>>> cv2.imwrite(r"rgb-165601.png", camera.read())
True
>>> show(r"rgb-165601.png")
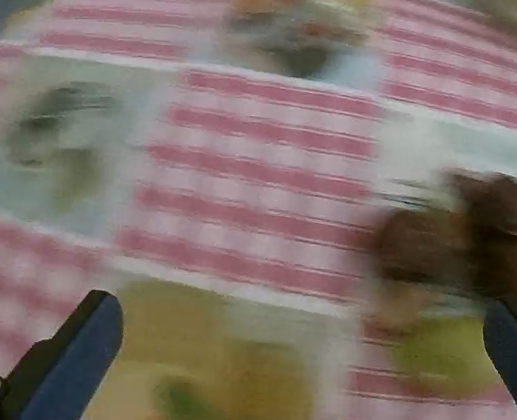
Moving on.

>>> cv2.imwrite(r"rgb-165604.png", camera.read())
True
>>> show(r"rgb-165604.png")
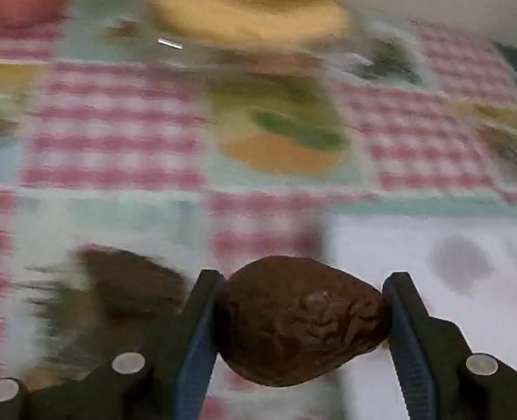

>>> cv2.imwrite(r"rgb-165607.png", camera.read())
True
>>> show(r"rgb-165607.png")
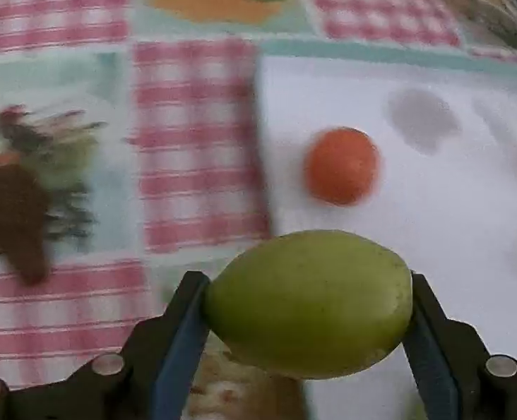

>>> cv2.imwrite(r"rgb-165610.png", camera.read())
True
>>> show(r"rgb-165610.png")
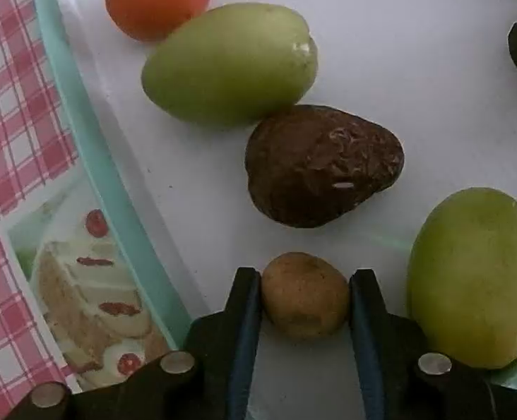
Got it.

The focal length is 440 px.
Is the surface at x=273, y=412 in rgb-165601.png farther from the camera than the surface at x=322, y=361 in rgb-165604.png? Yes.
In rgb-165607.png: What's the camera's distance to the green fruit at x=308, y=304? 4 inches.
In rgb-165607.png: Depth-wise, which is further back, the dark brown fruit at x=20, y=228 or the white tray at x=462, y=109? The white tray.
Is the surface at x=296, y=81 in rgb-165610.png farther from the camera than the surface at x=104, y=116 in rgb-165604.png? No.
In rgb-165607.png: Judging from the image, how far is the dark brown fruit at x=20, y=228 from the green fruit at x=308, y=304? 6 inches.
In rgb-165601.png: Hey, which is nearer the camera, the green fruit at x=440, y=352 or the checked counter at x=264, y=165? The green fruit.
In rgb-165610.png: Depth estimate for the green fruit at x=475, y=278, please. 4 inches.
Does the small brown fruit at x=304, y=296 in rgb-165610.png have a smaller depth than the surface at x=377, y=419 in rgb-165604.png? Yes.
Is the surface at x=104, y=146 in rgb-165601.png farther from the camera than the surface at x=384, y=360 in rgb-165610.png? Yes.
